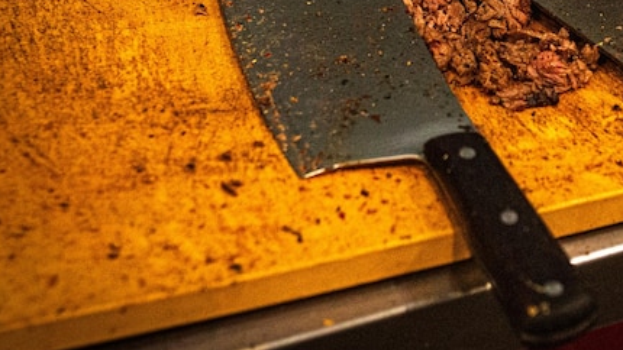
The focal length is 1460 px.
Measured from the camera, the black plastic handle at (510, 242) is 28 inches away.
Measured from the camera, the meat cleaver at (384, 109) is 31 inches away.
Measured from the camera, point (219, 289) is 28 inches away.
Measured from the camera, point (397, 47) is 32 inches away.
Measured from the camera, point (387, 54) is 32 inches away.
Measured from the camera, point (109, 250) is 29 inches away.
